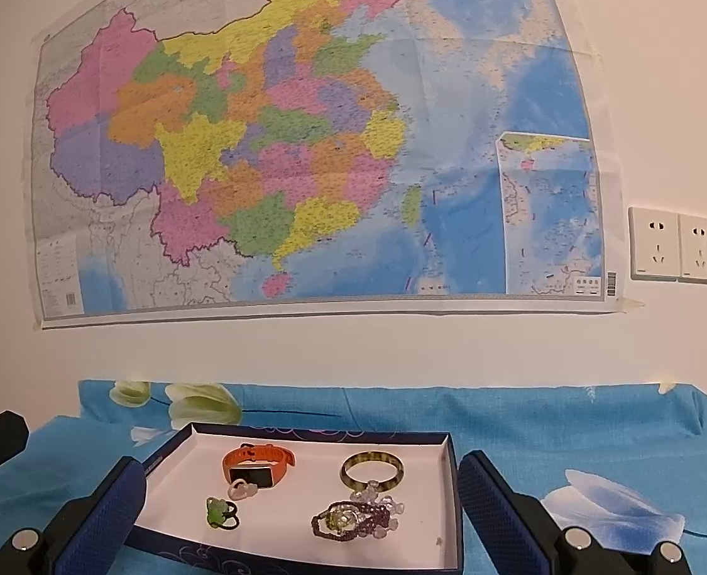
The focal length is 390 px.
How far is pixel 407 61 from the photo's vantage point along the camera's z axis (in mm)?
407

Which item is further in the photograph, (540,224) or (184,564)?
(540,224)

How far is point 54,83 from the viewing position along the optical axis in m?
0.491

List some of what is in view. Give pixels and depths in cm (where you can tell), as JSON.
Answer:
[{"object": "orange wristband", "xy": [258, 465]}, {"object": "greenish bangle", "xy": [373, 470]}, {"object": "small green ring", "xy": [220, 511]}, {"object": "purple beaded bracelet", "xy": [348, 522]}, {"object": "dark blue tray", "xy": [298, 574], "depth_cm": 19.8}]

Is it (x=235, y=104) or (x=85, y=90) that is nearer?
(x=235, y=104)

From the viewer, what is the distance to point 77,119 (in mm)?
491

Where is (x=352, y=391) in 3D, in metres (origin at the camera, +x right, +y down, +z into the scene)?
(0.000, 0.125, 0.455)

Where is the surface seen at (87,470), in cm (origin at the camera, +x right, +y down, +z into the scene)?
(-30.1, 20.0, 32.4)

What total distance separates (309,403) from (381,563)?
25.0 centimetres

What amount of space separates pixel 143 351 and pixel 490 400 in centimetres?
49.0

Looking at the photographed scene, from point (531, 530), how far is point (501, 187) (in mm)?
406

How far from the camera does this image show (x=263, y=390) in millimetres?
472

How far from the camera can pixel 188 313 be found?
494mm

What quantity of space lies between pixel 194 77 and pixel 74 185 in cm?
27.4

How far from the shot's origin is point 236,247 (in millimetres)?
469

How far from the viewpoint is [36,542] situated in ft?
0.141

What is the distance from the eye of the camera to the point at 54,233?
0.524 meters
